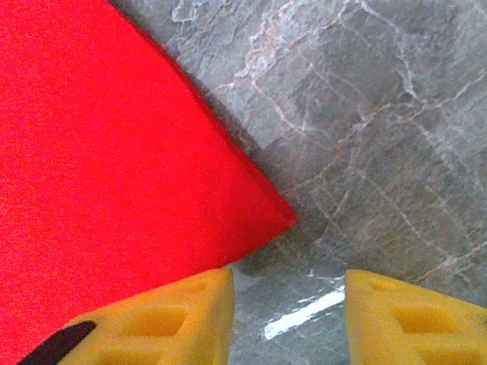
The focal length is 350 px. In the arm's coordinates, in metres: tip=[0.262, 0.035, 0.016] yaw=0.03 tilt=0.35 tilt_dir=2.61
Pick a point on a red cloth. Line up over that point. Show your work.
Red cloth: at (130, 195)
Spot straight below the gripper: (291, 277)
Gap right in the image ~ -0.046 m
Gap up in the image ~ 0.021 m
Image right, in the arm's axes = (cos(yaw), sin(yaw)) = (cos(0.03), sin(0.03)) = (1.000, 0.030)
Image up, in the arm's axes = (-sin(yaw), cos(yaw)) = (-0.030, 1.000)
Move = gap right * image right + gap up * image up = -0.046 * (1.000, 0.030) + 0.021 * (-0.030, 1.000) = (-0.047, 0.020) m
New position = tip + move = (0.262, 0.035) + (-0.047, 0.020) = (0.215, 0.055) m
Length of the move = sqrt((-0.047)**2 + 0.020**2) = 0.051 m
Already lined up (within 0.02 m)? 0.051 >= 0.02, so no
